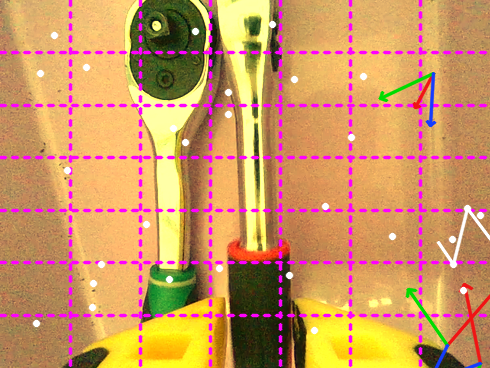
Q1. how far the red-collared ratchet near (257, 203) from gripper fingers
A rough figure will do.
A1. 4 centimeters

